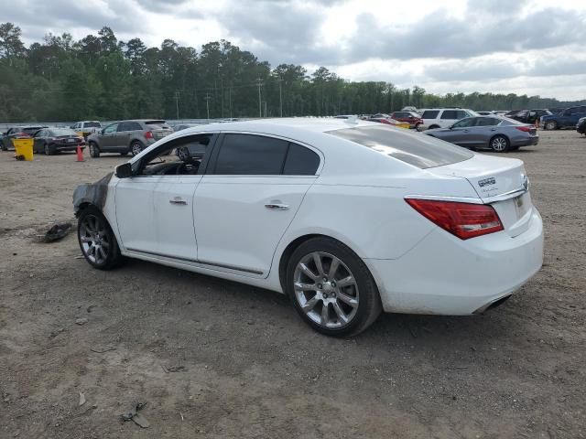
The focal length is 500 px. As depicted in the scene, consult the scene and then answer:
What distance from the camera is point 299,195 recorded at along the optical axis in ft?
12.3

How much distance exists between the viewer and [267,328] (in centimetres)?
402

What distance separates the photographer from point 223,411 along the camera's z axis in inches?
117

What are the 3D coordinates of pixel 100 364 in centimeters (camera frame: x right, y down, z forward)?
(-136, 103, 355)

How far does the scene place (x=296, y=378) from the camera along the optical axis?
10.8ft

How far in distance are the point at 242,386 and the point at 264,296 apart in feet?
4.99

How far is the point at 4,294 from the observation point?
197 inches

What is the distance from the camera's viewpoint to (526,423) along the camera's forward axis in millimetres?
2725

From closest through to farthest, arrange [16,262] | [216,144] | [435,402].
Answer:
[435,402] → [216,144] → [16,262]

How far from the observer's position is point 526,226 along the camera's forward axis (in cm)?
358

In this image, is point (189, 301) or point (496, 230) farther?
point (189, 301)

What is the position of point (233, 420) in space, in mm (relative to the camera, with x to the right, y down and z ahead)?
(-344, 1154, 2877)

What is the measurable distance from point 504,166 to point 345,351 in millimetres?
1787

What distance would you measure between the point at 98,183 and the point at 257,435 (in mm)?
3772

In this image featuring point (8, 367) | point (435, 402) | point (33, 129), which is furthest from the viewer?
point (33, 129)

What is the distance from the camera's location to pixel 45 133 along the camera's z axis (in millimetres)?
27516

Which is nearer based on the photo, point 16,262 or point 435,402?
point 435,402

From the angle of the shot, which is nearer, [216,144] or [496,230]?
[496,230]

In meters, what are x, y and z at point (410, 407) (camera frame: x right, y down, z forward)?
(0.69, 1.10, 2.93)

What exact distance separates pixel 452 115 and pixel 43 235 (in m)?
25.6

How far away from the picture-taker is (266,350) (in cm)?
367

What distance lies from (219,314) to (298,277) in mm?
939

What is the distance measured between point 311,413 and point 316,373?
44cm
